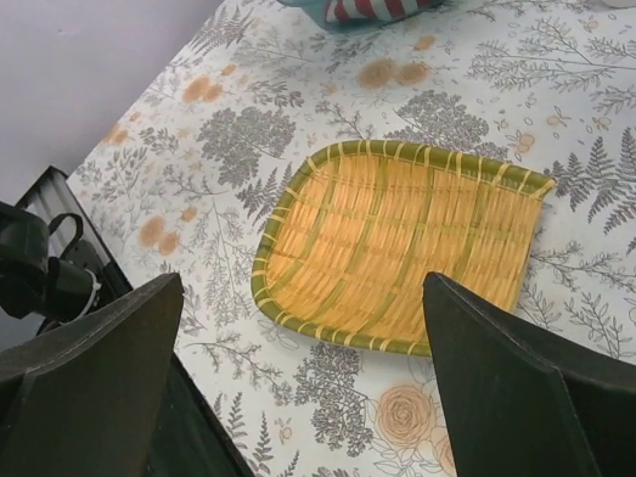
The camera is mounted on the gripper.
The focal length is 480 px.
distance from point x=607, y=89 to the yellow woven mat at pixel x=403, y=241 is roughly 18.8cm
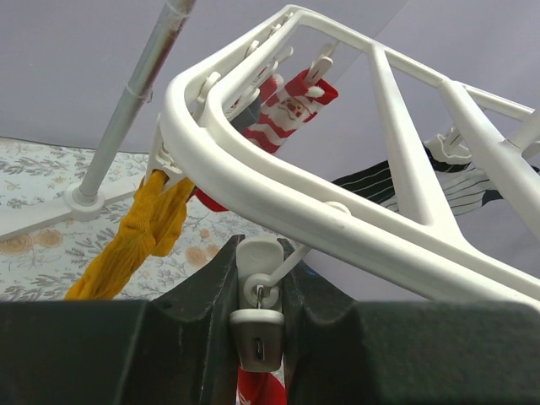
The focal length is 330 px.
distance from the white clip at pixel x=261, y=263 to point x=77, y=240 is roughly 45.9cm
